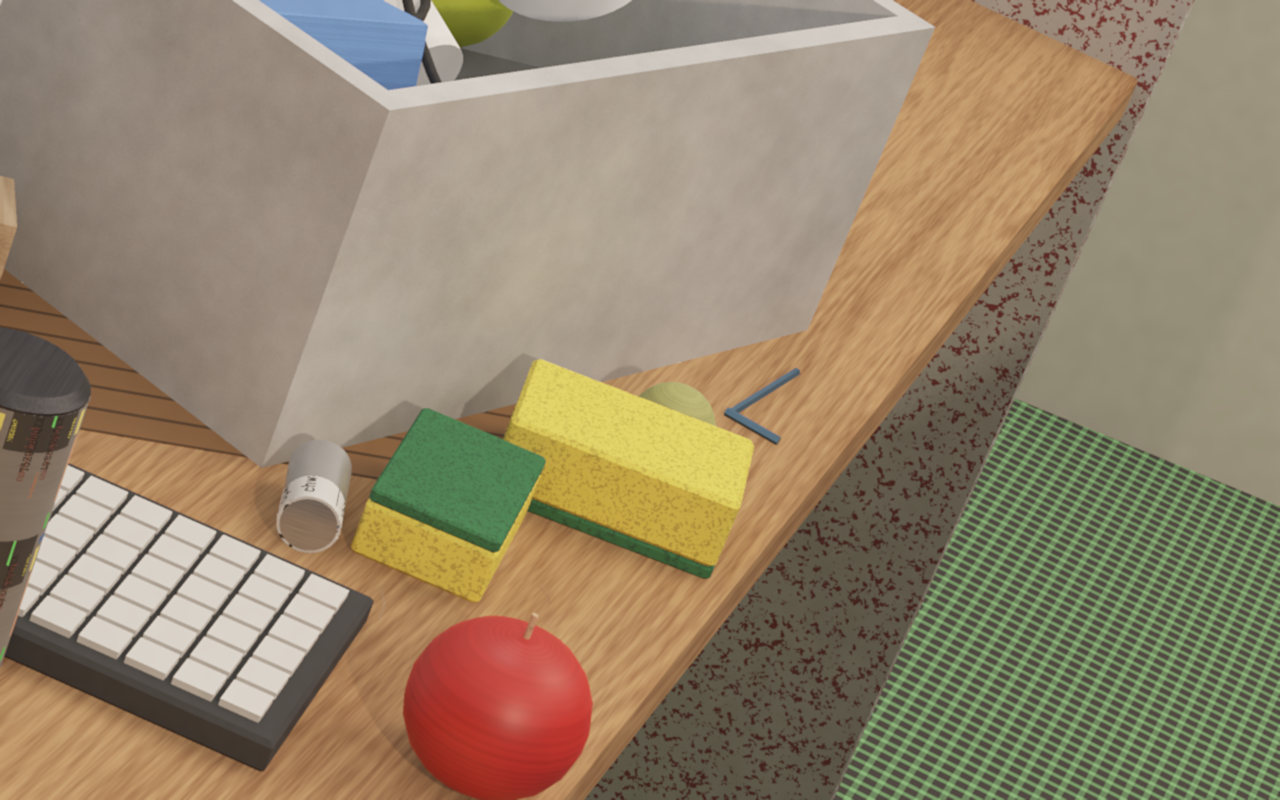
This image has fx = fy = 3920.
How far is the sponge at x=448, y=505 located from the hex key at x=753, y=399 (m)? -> 0.29m
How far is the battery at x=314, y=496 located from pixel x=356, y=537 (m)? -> 0.03m
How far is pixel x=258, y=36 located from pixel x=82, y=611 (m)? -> 0.27m
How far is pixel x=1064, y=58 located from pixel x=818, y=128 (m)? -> 0.63m
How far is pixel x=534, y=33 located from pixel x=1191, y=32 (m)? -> 2.27m
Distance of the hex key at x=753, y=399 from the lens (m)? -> 1.84m
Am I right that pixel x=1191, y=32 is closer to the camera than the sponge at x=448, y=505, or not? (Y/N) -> N
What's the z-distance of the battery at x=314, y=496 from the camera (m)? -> 1.56m
